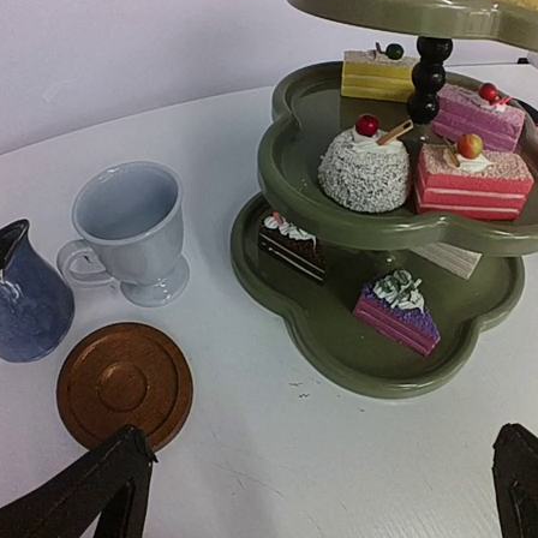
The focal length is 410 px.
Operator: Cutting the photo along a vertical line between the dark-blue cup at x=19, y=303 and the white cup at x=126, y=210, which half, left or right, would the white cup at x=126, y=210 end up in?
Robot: right
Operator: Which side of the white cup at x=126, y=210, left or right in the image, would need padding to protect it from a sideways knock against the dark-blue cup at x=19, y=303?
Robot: left
